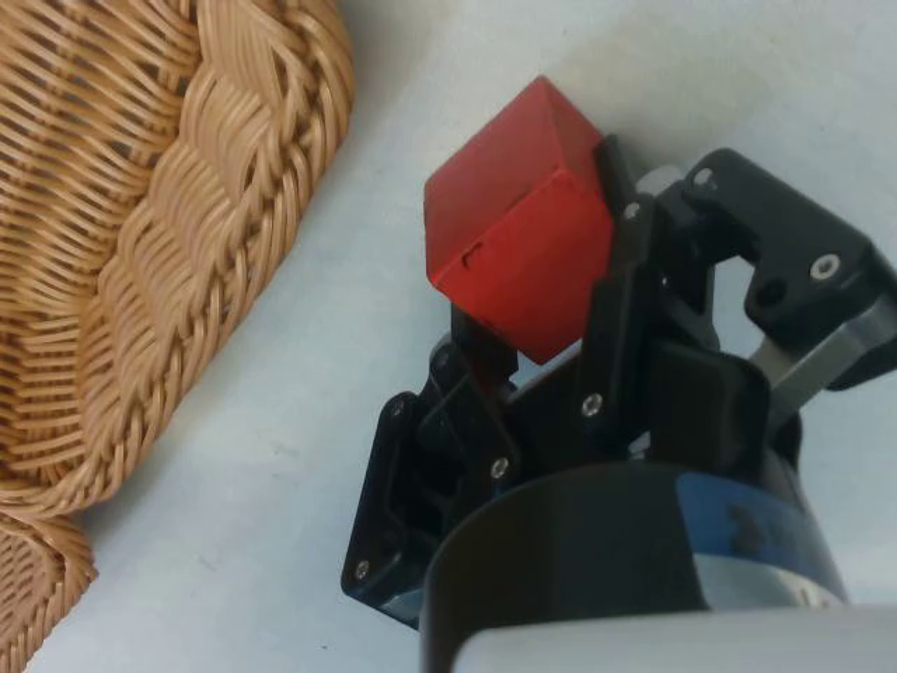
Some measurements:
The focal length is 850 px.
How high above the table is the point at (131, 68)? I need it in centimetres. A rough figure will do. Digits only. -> 2
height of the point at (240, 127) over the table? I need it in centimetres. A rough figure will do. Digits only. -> 4
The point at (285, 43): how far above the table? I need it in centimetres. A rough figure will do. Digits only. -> 6
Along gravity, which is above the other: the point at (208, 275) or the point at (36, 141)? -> point at (208, 275)
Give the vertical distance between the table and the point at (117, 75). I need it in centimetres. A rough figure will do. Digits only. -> 2
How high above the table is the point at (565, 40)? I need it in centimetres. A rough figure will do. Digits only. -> 0
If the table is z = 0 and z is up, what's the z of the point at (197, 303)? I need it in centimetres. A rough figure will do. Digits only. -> 6
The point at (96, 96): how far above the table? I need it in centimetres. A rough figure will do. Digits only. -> 2
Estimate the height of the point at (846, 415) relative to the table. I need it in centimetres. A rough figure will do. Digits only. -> 0
